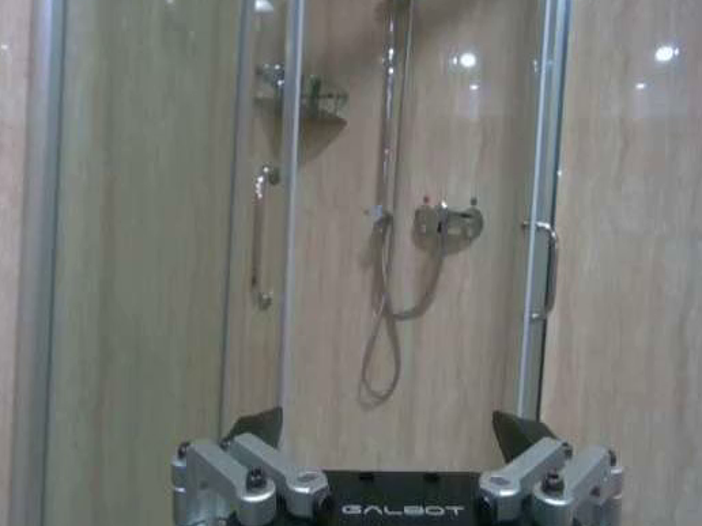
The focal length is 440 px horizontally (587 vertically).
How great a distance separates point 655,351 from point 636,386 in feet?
0.29

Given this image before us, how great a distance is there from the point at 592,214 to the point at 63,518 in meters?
1.37

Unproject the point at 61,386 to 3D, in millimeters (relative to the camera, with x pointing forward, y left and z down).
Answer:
(806, 521, 168)

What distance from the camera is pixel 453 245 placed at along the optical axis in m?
1.35

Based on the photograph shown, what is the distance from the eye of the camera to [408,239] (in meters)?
1.40

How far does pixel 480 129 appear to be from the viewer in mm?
1346

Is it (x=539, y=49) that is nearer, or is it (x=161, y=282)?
(x=161, y=282)

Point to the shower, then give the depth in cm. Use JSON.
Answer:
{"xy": [389, 223], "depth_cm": 141.5}

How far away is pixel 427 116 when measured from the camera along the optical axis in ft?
4.58

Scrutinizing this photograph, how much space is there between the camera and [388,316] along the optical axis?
140.2cm

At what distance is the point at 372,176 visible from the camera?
4.723 ft

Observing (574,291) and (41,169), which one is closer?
(41,169)

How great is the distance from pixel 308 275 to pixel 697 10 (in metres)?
1.27

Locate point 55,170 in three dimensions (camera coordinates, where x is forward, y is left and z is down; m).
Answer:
(0.800, 0.524, -0.123)

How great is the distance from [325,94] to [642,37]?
0.94 metres

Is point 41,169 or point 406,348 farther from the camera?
point 406,348

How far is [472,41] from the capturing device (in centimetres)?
136.3

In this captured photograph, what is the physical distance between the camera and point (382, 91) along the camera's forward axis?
1.44 m
